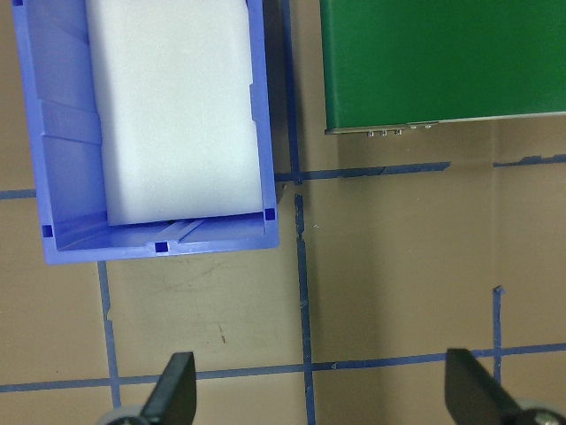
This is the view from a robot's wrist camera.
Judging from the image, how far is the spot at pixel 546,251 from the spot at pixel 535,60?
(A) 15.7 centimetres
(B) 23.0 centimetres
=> B
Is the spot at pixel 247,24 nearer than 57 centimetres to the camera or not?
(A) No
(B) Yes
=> B
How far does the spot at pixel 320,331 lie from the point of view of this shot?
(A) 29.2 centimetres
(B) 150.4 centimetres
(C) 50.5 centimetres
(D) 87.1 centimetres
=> C
